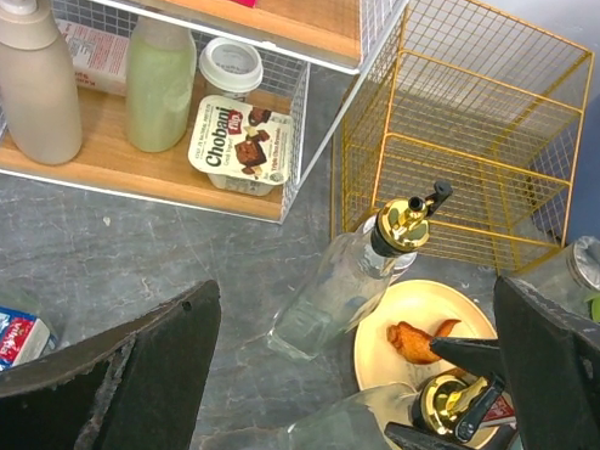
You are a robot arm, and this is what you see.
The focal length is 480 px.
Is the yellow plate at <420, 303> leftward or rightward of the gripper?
For the yellow plate, it's right.

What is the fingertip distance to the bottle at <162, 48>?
14.8 in away.

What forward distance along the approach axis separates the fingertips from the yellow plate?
Around 9.0 in forward.

